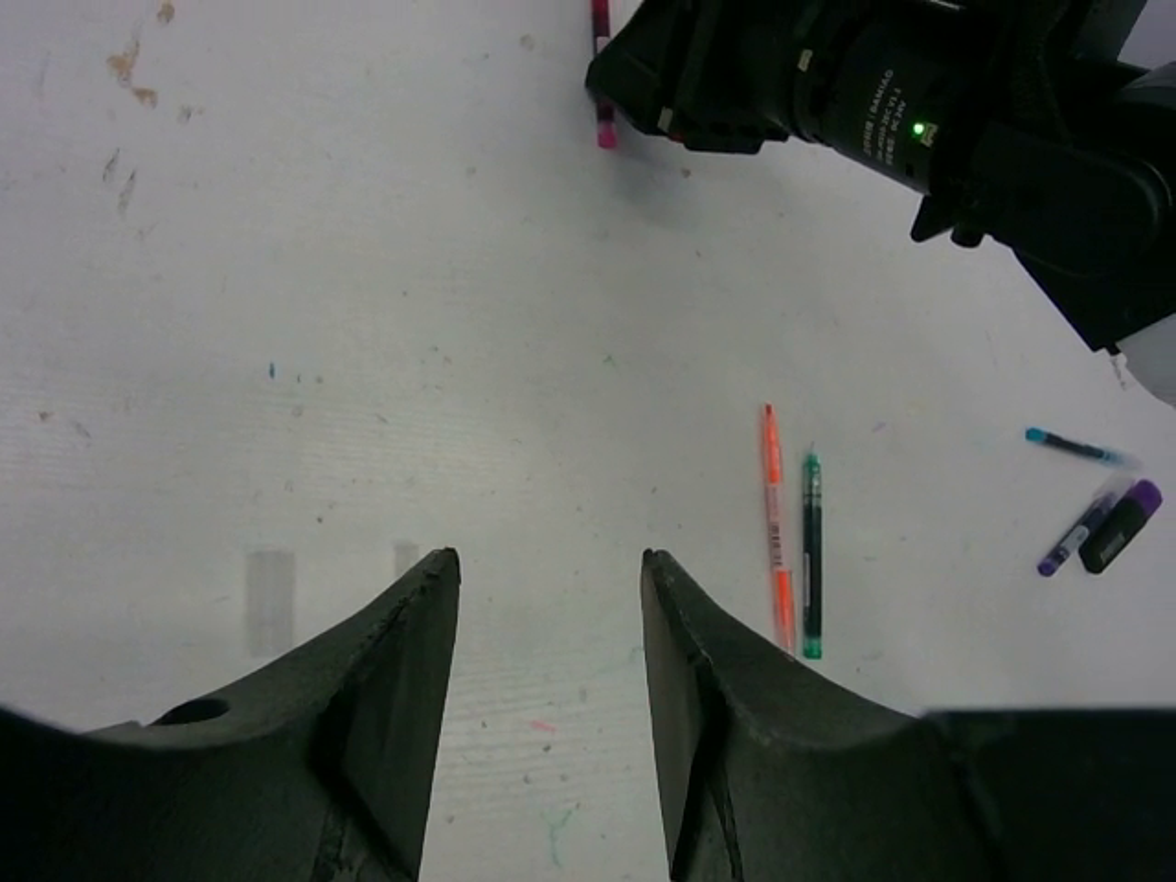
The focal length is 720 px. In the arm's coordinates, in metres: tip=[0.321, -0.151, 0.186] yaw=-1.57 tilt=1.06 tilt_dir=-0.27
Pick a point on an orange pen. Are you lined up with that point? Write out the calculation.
Orange pen: at (774, 463)
Where the gripper would land if lowered straight down: (390, 562)
Offset right in the picture ≈ 0.208 m
Offset up in the picture ≈ 0.056 m
Picture right, in the arm's axes = (cos(yaw), sin(yaw)) = (cos(-1.57), sin(-1.57)) = (0.001, -1.000)
Picture up, in the arm's axes = (-sin(yaw), cos(yaw)) = (1.000, 0.001)
Move = offset right * picture right + offset up * picture up = 0.208 * (0.001, -1.000) + 0.056 * (1.000, 0.001) = (0.056, -0.208) m
Target = tip + move = (0.321, -0.151) + (0.056, -0.208) = (0.377, -0.359) m
Distance to move = sqrt(0.056^2 + (-0.208)^2) = 0.215 m
Lined up (within 0.02 m)? 0.215 >= 0.02, so no
